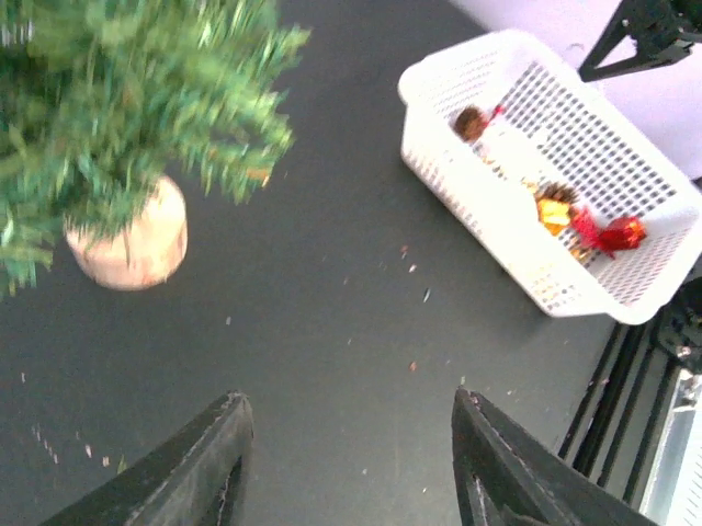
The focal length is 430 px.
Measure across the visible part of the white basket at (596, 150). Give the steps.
Real size: about 35.6 cm
Edge pixels: (436, 52), (667, 300)
Size in pixels = sqrt((667 - 436)^2 + (300 - 52)^2) = 339 px
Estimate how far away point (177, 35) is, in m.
0.164
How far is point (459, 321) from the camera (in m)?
0.460
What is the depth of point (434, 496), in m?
0.372
